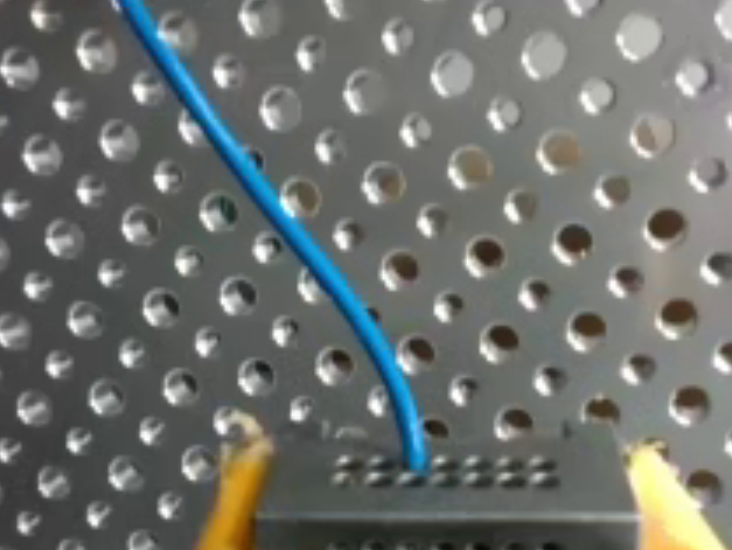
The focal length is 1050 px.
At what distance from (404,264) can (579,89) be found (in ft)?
0.185

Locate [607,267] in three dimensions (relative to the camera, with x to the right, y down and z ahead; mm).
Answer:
(53, -2, 231)

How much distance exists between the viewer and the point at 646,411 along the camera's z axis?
9.23 inches

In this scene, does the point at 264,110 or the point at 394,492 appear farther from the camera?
the point at 264,110

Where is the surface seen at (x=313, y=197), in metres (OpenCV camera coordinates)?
(-0.012, -0.018, 0.246)

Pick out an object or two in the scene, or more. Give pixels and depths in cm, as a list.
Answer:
- connector [446, 509]: 10.7 cm

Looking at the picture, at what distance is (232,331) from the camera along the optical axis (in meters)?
0.254

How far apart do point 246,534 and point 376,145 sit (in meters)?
0.139

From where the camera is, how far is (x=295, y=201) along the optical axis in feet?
0.807

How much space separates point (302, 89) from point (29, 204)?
74mm

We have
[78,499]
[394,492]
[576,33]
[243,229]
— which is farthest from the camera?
[78,499]

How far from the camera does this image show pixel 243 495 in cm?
11.7

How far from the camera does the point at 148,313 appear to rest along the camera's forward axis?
0.259 meters

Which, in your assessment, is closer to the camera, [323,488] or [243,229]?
[323,488]

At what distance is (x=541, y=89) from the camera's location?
22.7 cm

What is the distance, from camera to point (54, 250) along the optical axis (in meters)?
0.261

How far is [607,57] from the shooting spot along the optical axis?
22.3cm

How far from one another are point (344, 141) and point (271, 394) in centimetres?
6.3
